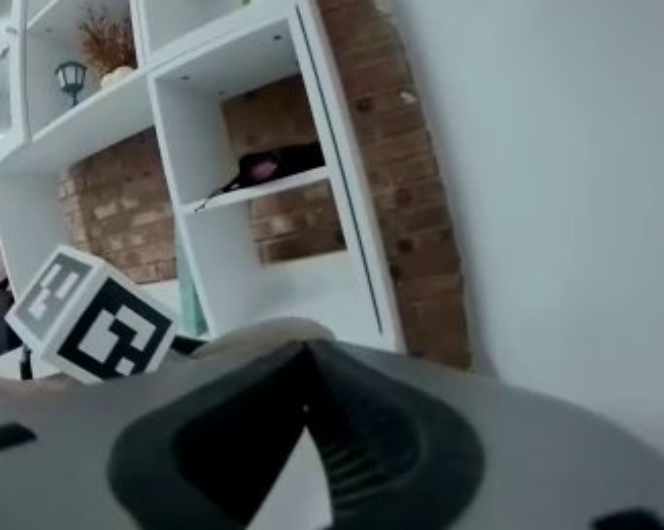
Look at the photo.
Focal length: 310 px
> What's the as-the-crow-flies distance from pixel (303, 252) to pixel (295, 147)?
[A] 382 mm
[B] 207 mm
A
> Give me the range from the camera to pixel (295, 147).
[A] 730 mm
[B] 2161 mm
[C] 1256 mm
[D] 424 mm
D
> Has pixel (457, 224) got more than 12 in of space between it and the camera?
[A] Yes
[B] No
A
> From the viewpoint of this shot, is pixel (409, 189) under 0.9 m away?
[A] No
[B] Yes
B
